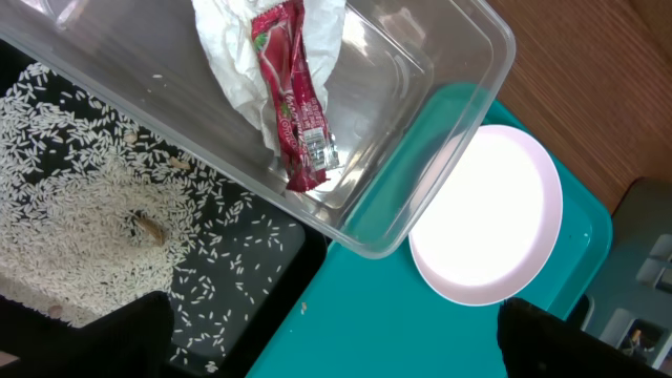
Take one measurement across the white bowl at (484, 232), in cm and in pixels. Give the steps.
Physical size ≈ 18.4 cm
Opposite edges: (445, 296), (543, 148)
Apparent size = √((543 − 445)² + (296 − 148)²) = 178 px
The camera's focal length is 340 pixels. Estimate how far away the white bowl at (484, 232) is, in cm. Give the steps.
Distance = focal length × physical size ÷ apparent size = 340 × 18.4 ÷ 178 = 35.1 cm
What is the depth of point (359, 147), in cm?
31.4
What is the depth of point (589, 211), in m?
0.41
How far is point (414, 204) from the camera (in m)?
0.23
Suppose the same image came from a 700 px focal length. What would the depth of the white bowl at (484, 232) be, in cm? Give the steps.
Distance = focal length × physical size ÷ apparent size = 700 × 18.4 ÷ 178 = 72.4 cm
